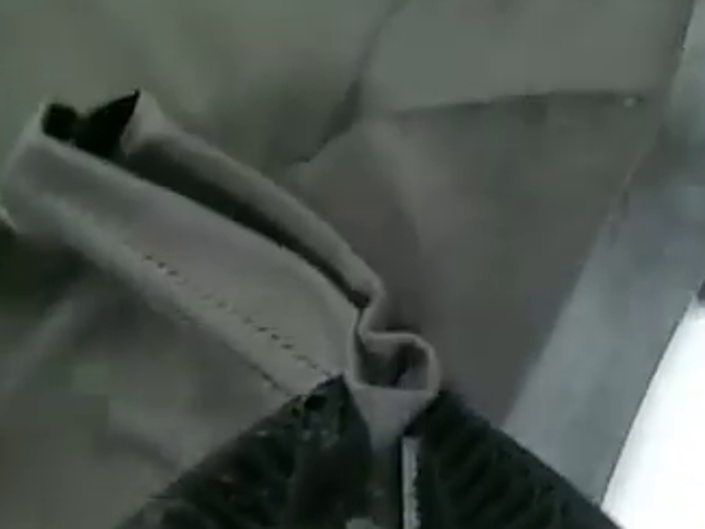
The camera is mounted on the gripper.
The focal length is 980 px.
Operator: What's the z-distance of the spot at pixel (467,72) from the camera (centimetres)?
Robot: 23.2 centimetres
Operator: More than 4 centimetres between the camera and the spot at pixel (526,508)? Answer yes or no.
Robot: yes
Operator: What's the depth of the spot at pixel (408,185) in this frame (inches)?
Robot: 8.9 inches
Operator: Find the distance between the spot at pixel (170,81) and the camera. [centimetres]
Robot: 24.3 centimetres
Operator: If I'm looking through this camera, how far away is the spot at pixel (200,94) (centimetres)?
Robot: 24.2 centimetres
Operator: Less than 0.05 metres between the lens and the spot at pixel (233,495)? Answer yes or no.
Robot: no
